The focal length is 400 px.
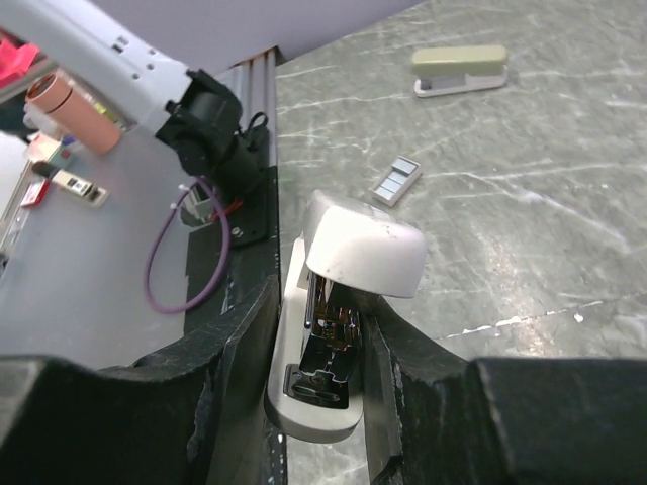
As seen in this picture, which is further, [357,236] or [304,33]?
[304,33]

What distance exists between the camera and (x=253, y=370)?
0.338 ft

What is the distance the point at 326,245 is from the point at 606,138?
1.296 feet

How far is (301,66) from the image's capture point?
63.0cm

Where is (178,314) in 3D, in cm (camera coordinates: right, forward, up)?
(-17.6, 45.7, -8.6)

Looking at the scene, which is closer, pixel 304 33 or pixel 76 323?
pixel 76 323

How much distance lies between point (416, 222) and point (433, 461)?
363 millimetres

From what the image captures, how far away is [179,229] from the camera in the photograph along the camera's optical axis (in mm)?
531

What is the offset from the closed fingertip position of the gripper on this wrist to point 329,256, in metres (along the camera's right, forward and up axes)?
(0.005, -0.058, 0.015)

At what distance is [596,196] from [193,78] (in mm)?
400

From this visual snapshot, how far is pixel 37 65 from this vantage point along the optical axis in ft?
3.468

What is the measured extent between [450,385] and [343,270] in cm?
5.1

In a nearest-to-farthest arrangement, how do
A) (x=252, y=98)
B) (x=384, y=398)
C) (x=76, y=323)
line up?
1. (x=384, y=398)
2. (x=76, y=323)
3. (x=252, y=98)

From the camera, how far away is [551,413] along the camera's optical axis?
31 millimetres

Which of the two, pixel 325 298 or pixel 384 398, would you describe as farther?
pixel 325 298

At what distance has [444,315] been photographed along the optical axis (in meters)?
0.346

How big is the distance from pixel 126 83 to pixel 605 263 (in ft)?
1.465

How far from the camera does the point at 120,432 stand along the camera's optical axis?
0.047 meters

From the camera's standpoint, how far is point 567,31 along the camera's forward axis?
45.9 centimetres

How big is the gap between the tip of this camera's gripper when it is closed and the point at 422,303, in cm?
23.0

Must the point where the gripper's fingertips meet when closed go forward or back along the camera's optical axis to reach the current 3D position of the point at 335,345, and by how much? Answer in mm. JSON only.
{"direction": "back", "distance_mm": 37}

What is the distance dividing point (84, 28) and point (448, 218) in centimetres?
36.8

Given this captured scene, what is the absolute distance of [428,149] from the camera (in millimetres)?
447

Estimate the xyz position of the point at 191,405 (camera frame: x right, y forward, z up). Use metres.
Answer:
(-0.021, 0.060, -0.025)

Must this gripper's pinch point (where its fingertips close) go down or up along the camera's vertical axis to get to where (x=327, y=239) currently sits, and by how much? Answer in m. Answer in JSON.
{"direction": "up", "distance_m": 0.019}

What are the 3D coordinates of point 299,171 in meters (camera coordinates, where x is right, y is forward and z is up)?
(-0.040, 0.508, 0.088)

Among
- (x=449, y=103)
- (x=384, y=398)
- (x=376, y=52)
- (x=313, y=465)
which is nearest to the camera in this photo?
(x=384, y=398)
